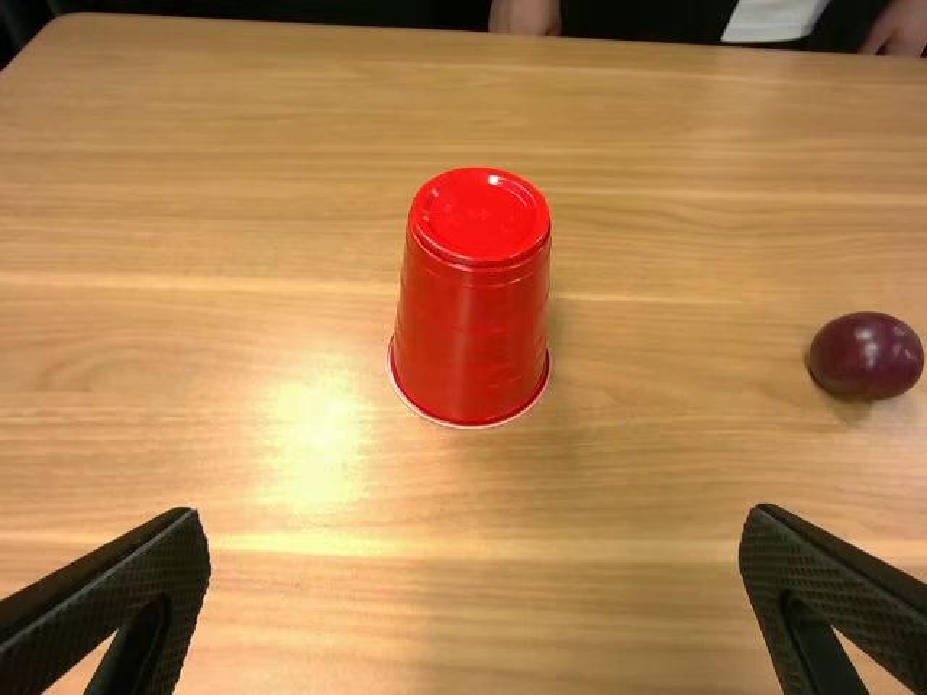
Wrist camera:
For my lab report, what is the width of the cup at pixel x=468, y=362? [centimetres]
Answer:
Approximately 7 centimetres
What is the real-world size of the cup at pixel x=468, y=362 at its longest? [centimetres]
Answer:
Approximately 13 centimetres
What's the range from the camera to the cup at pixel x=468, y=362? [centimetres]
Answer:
Approximately 28 centimetres
